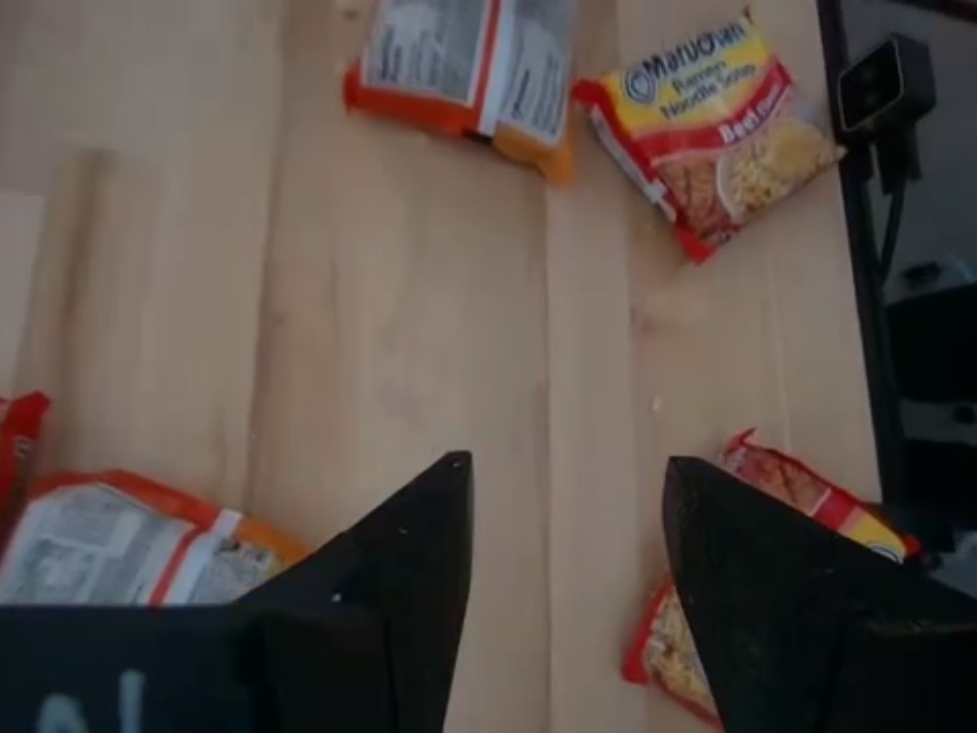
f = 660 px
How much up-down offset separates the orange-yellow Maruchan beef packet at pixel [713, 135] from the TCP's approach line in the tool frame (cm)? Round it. 5 cm up
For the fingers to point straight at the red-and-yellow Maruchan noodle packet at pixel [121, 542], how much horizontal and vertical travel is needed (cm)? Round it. 15 cm left, 8 cm down
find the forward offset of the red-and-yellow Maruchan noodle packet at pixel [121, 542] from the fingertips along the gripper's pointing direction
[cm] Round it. 10 cm
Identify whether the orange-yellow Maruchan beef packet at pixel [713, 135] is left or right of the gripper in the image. right
